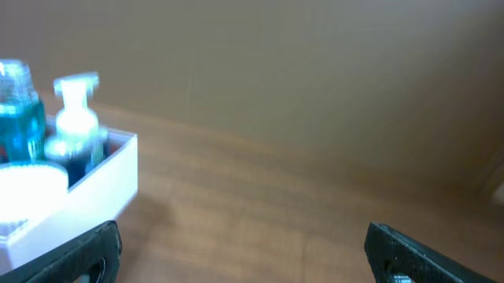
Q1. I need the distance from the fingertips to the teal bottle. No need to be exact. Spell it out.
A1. Three hundred sixteen millimetres.

